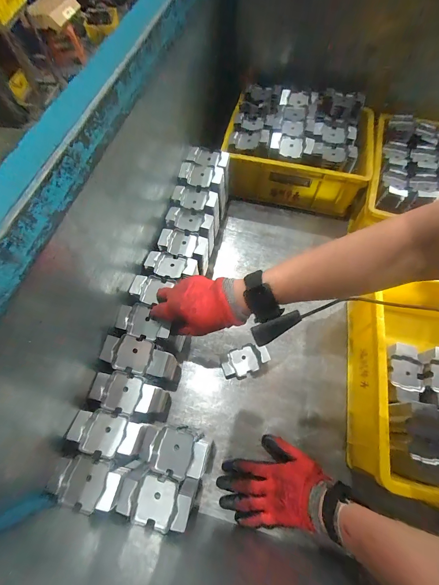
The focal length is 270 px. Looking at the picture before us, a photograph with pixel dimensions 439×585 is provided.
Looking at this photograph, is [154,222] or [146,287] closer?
[146,287]

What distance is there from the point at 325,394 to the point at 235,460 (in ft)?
0.68

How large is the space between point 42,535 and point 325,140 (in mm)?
777

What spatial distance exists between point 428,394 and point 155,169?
67.8 cm

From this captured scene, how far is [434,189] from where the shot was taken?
1.825 feet

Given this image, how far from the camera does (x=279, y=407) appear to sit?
505 millimetres

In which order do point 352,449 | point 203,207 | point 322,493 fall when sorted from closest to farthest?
point 322,493 < point 352,449 < point 203,207

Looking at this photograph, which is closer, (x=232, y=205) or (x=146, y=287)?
(x=146, y=287)

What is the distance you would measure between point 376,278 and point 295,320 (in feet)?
0.36

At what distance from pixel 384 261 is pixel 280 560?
39.3 cm

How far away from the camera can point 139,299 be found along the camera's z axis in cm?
44.5

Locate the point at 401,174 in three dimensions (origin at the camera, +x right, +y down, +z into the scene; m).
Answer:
(0.387, -0.252, 0.572)

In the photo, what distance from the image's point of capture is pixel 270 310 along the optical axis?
0.37m

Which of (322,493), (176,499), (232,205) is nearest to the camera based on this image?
(176,499)

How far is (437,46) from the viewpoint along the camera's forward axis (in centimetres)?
56.3

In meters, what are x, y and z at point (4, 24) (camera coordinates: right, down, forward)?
(-1.189, -1.486, 1.486)

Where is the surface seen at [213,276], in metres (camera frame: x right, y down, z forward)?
(-0.014, -0.036, 0.615)

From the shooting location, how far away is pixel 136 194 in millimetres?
576

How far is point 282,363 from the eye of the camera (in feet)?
1.73

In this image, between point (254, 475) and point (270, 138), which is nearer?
point (254, 475)

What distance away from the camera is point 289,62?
68.2 cm

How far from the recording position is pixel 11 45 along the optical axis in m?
1.55

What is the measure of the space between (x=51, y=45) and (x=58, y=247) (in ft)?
7.38
